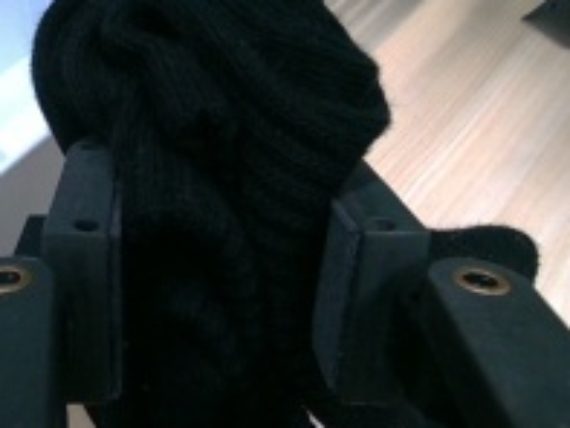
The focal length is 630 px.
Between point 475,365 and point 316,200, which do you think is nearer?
point 475,365

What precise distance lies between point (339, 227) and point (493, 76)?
0.237 metres

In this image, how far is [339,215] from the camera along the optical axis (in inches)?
3.41

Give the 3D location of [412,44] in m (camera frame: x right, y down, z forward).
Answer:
(0.056, -0.078, 0.299)

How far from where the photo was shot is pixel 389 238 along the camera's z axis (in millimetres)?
81

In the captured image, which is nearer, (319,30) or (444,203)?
(319,30)

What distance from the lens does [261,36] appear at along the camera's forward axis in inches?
3.52

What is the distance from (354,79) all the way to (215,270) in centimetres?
3.4

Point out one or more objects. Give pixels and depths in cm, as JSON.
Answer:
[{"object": "black knitted sock", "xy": [209, 140], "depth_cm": 8.5}]

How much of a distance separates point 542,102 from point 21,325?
0.279 metres

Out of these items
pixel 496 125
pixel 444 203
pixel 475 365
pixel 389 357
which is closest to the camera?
pixel 475 365

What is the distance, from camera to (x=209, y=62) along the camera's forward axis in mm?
87

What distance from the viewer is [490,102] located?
0.292m

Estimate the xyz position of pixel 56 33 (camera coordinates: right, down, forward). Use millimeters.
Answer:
(-37, -29, 96)

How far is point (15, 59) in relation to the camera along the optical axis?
24.8 cm

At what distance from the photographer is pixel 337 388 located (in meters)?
0.088

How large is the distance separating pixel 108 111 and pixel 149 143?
0.036 feet

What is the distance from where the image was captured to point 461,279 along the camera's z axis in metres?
0.078
